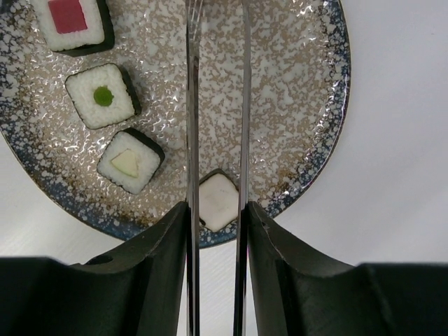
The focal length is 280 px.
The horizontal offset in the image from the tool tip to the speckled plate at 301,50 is 7 centimeters right.
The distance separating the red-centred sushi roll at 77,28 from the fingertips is 16 centimeters.
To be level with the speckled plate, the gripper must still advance 13 centimeters.
